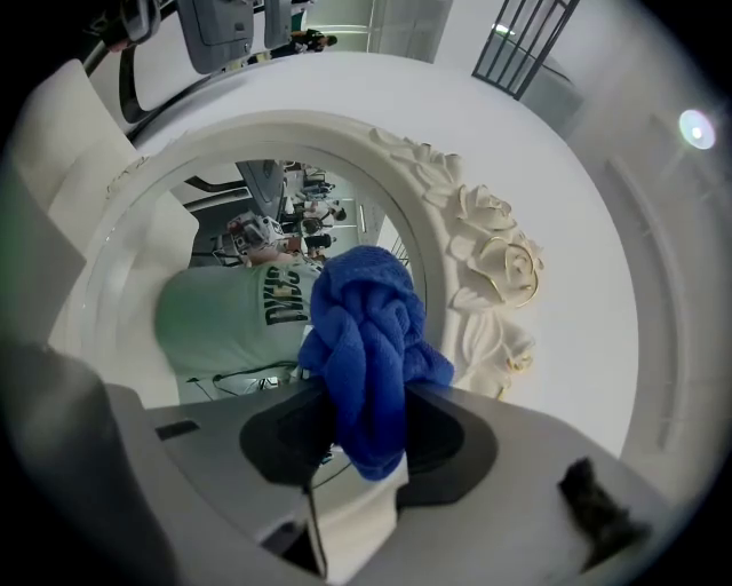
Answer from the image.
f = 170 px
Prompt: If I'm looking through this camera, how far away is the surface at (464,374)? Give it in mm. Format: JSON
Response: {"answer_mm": 83}

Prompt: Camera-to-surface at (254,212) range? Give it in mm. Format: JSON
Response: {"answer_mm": 802}

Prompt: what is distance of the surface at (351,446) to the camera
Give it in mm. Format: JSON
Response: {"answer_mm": 72}

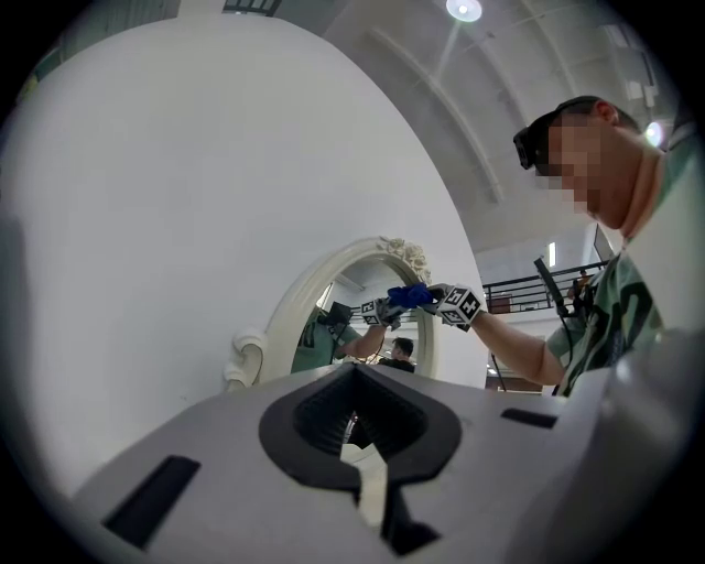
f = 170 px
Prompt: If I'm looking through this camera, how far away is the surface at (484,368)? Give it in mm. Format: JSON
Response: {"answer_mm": 1201}

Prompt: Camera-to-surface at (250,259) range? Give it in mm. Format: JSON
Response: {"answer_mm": 276}

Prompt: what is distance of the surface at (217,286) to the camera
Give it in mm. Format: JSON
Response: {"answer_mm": 235}

